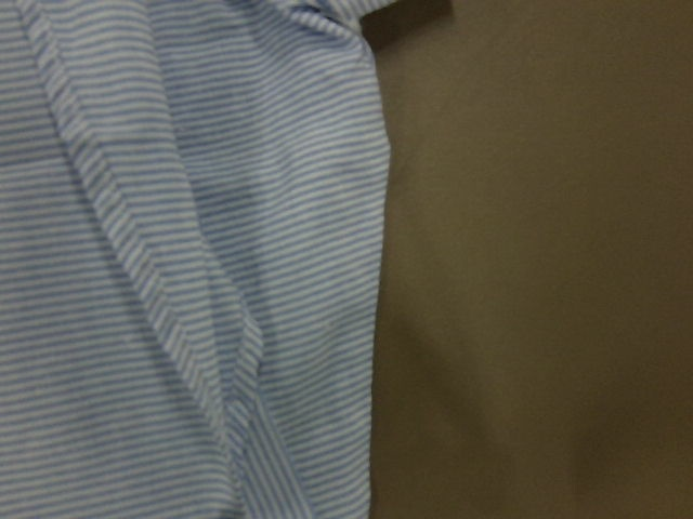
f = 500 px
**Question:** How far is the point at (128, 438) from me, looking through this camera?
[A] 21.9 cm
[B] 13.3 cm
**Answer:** [B] 13.3 cm

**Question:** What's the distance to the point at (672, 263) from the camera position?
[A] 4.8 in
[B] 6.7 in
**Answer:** [B] 6.7 in

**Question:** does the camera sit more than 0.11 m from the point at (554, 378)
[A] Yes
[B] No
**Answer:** [A] Yes

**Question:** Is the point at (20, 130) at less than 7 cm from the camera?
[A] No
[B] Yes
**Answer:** [A] No

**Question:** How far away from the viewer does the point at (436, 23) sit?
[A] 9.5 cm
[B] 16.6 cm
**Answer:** [B] 16.6 cm

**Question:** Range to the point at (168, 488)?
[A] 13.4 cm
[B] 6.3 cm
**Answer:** [A] 13.4 cm

